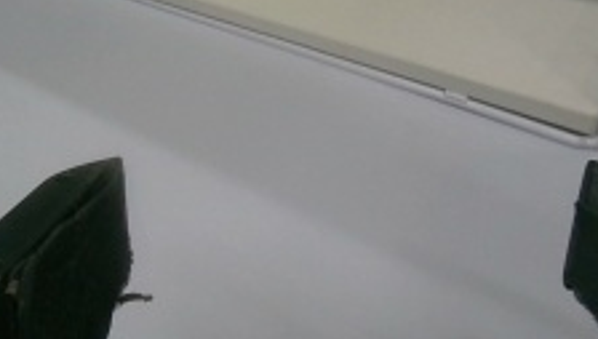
<question>How far away from the viewer does the surface at 70,118 sit in centimeters?</question>
<answer>27.3 centimetres</answer>
<question>how far apart the surface at 353,4 and the surface at 500,172
(in centimeters)</question>
<answer>11.7 centimetres</answer>
<question>What's the distance to the surface at 353,4 from the camera position in centimeters?</question>
<answer>28.7 centimetres</answer>
<question>Checking: how far is the surface at 294,268 from my camera right now in centimeters?</question>
<answer>20.1 centimetres</answer>
<question>distance camera the surface at 500,172
(in centimeters)</question>
<answer>22.0 centimetres</answer>
